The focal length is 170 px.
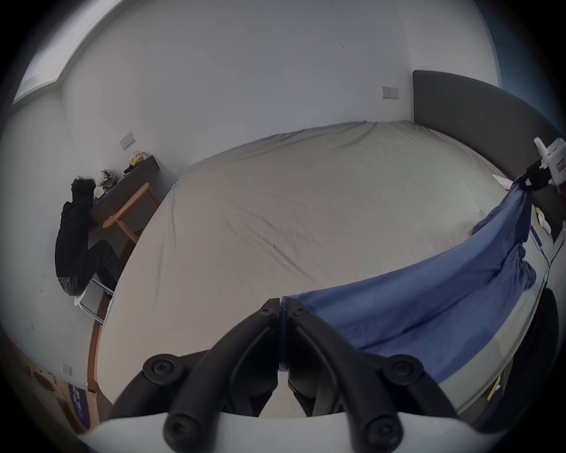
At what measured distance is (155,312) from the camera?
1.026 feet

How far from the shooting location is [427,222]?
0.321 metres

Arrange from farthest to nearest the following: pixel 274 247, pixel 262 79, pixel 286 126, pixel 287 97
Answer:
pixel 286 126
pixel 287 97
pixel 262 79
pixel 274 247

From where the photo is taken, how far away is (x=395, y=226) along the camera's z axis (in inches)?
13.44

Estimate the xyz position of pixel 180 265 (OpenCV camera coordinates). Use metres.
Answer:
(-0.290, 0.110, 0.411)

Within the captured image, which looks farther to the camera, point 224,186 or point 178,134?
point 178,134

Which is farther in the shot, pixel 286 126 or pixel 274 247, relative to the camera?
pixel 286 126

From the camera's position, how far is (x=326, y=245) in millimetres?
357

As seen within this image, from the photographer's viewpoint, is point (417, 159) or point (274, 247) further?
point (417, 159)

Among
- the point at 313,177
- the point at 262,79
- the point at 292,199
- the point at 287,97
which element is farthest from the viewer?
the point at 287,97

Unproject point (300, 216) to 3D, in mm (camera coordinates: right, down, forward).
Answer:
(46, -27, 440)

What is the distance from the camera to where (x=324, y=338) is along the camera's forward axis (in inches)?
2.48

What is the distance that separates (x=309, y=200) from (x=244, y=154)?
67.6 centimetres

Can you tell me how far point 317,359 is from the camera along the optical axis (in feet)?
0.193

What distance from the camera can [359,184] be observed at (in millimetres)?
482

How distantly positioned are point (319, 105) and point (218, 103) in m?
0.709

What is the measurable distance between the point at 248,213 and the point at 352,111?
1.160m

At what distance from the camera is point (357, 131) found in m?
0.880

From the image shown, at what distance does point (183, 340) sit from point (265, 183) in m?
0.556

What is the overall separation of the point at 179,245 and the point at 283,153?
0.636 metres

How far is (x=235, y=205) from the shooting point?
0.554 metres

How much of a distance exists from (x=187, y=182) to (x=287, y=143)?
643 millimetres

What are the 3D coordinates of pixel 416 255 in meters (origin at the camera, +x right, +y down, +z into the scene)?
(0.279, 0.060, 0.276)
